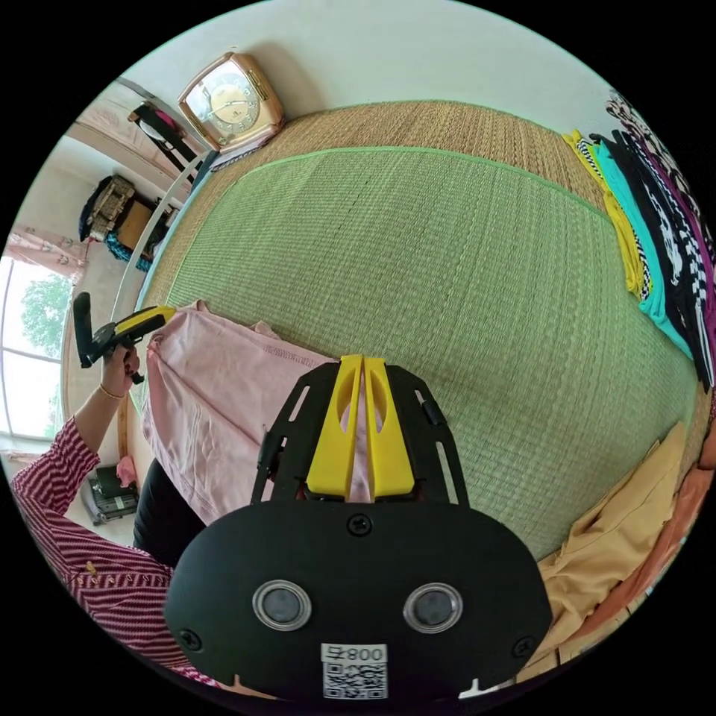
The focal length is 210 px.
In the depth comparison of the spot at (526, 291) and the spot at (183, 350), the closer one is the spot at (526, 291).
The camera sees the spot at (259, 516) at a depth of 1.7 inches.
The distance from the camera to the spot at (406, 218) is 8.8 inches.
